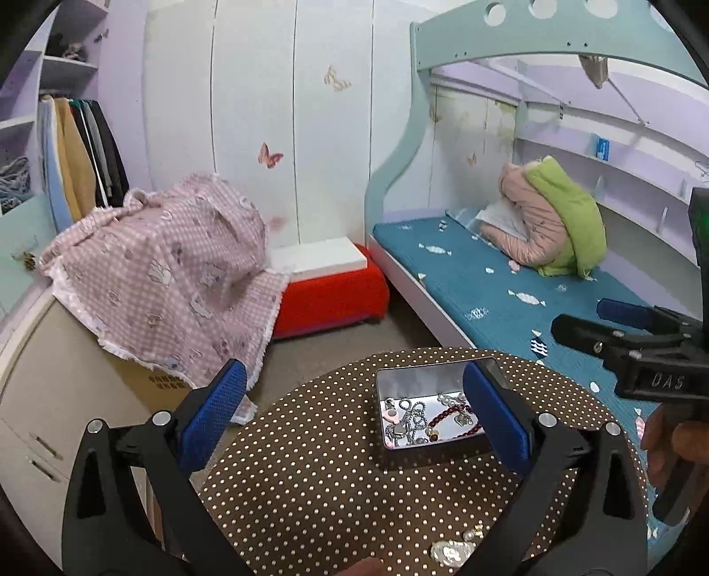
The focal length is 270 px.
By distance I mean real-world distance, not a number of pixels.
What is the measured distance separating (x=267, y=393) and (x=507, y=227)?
1420 millimetres

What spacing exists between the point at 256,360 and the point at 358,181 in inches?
40.14

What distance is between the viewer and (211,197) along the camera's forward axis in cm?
89.3

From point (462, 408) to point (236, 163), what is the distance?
1317 mm

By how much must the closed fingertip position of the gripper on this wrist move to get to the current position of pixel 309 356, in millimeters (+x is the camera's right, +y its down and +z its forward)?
(-221, 310, 1151)

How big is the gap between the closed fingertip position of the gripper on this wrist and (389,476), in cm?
19.6

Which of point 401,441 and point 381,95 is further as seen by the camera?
point 381,95

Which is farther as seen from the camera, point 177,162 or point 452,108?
point 452,108

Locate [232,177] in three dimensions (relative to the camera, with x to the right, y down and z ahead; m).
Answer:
(-0.595, -0.522, 1.157)

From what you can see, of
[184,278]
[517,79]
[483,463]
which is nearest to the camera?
[483,463]

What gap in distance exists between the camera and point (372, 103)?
3.840ft

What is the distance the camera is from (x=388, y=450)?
20.3 centimetres

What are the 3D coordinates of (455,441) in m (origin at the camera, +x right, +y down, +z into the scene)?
(0.090, 0.141, 0.203)

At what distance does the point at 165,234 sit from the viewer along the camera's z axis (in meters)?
0.55

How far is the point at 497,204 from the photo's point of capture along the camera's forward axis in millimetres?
1296

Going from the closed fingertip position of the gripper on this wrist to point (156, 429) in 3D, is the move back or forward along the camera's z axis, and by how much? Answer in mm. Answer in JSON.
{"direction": "back", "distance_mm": 74}

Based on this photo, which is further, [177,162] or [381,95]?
[381,95]

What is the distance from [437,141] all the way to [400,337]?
3.742 ft

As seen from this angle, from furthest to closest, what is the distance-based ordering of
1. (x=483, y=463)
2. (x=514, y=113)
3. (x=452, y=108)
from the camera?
1. (x=514, y=113)
2. (x=452, y=108)
3. (x=483, y=463)

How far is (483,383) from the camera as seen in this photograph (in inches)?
3.56

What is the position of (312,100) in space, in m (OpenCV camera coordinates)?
(-0.205, -0.891, 1.082)

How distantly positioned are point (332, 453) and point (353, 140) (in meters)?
1.36

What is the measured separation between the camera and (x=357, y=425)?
0.942 ft

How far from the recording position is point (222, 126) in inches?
39.47

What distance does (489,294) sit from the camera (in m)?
0.98

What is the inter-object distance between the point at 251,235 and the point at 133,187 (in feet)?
2.28

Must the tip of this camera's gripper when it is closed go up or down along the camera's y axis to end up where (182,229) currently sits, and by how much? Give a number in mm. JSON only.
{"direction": "up", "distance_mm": 186}
